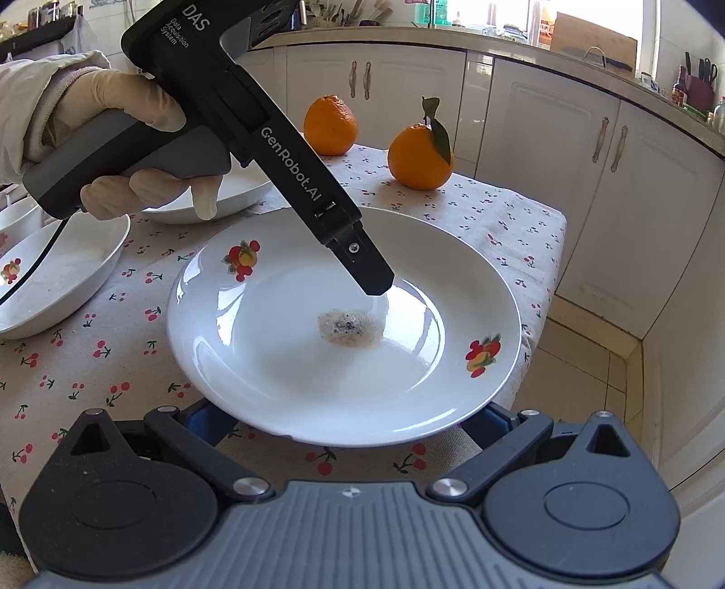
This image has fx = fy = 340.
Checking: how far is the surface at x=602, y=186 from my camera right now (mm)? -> 722 mm
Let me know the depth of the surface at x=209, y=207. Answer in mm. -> 176 mm
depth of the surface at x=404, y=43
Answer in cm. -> 82.0 cm
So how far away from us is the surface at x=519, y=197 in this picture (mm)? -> 403 mm
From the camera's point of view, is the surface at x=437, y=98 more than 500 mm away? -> no
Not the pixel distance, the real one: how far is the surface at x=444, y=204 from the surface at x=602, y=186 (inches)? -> 29.4 in
